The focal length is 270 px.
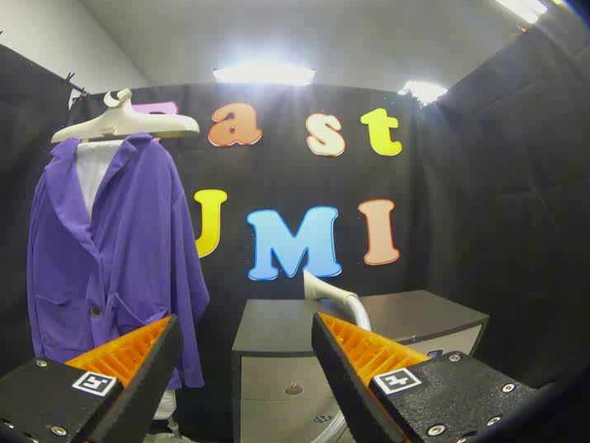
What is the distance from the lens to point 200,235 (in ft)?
3.170

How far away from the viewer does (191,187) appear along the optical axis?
0.995m

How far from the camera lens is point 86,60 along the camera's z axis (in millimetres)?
1402

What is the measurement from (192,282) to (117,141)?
0.377 metres

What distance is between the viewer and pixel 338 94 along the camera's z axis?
46.40 inches

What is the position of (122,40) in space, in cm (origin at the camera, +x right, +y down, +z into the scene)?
(-173.4, -222.6, 180.0)

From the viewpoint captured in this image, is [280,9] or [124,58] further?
[124,58]

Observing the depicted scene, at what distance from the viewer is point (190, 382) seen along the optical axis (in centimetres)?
41.6

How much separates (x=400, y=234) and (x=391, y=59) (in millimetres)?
2555

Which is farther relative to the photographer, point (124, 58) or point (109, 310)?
point (124, 58)

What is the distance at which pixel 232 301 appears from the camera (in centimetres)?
95.2

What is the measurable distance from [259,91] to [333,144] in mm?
446

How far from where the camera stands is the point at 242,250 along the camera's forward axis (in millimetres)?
984

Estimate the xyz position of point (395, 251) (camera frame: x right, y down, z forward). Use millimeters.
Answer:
(435, 148, 1101)

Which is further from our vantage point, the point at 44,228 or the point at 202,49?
the point at 202,49

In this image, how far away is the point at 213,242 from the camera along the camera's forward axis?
3.187 feet

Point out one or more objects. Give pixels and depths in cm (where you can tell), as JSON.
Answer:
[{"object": "white hanger", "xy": [126, 126]}, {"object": "purple jacket", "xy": [117, 259], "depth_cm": 40.2}, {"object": "cabinet", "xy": [287, 358], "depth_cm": 40.2}]

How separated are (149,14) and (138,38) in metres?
0.448
